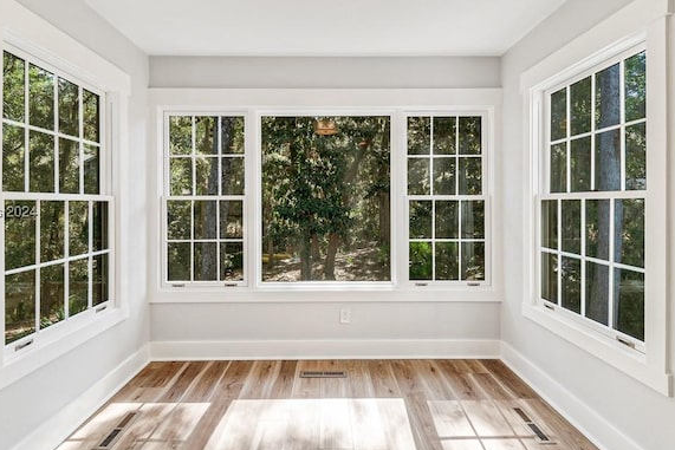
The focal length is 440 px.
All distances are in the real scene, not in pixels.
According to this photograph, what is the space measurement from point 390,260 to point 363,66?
5.57 ft

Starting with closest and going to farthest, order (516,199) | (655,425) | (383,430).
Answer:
(655,425) → (383,430) → (516,199)

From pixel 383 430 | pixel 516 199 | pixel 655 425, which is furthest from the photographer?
pixel 516 199

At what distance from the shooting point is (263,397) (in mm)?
3041

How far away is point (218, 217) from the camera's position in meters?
3.77

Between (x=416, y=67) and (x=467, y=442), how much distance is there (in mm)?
2855

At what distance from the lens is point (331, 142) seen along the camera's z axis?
3851mm

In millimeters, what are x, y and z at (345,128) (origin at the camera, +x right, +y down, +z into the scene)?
(71, -856, 3840)

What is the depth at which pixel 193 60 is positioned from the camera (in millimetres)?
3673

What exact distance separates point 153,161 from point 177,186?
0.95 feet

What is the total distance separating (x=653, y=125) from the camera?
2.06 m

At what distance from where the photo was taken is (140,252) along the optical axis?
3549mm

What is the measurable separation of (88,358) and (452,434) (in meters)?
2.29

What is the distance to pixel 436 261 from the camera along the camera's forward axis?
3869 millimetres

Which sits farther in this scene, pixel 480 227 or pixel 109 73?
pixel 480 227

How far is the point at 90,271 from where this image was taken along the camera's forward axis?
295 centimetres

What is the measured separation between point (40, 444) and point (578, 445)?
9.50ft

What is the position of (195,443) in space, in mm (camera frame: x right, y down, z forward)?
(-795, 1222, 2450)

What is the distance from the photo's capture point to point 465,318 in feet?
12.7

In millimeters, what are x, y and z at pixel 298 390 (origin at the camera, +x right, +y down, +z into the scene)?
(-281, 1183, 3150)

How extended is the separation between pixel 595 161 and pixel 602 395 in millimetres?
1333

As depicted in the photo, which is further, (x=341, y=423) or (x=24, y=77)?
(x=341, y=423)
